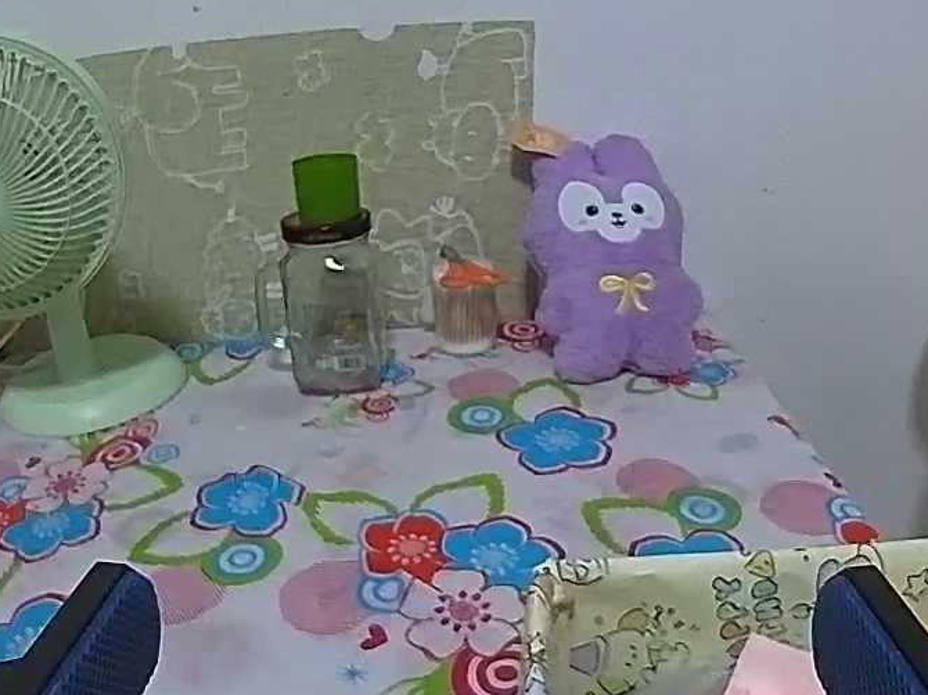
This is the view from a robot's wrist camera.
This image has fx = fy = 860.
<question>To approach the purple plush rabbit from the side facing the green fan, do I come in from the left or right, in the camera view?</question>
<answer>left</answer>
<question>Is it accurate to tell a viewer of this photo that the purple plush rabbit sits on the right side of the green fan?</question>
<answer>yes</answer>
